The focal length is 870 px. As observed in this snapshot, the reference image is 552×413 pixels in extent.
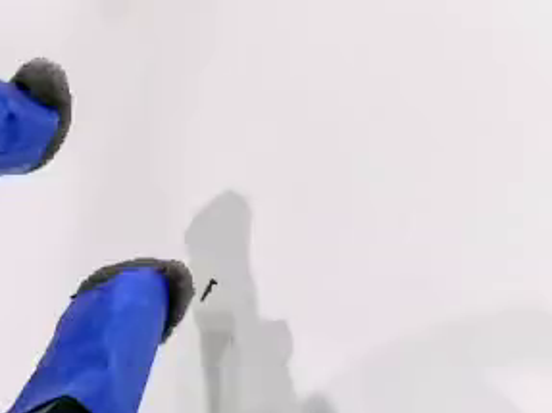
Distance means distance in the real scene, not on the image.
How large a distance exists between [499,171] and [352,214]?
0.094ft

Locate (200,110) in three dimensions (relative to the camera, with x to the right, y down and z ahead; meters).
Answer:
(-0.016, -0.021, 0.189)

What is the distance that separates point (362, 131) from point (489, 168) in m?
0.025

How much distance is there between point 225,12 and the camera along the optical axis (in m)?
0.187

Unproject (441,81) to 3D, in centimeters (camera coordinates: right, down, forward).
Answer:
(2.9, -2.2, 15.6)

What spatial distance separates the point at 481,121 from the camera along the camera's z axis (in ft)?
0.500

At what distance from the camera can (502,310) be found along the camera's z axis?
14.9 cm

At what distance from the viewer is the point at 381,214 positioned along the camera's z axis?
0.532 ft

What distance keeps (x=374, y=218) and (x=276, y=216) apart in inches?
0.86

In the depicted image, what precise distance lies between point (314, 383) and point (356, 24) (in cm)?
6.9

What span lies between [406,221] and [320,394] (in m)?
0.037

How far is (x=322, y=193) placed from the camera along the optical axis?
169 mm

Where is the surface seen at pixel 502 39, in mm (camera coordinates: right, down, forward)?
(39, -29, 150)

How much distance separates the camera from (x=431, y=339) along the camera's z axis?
0.509 feet

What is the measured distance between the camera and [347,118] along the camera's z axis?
0.546 feet

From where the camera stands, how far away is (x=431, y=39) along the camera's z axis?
0.516 ft

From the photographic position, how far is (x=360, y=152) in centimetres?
16.5

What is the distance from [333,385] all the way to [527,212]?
0.048 m
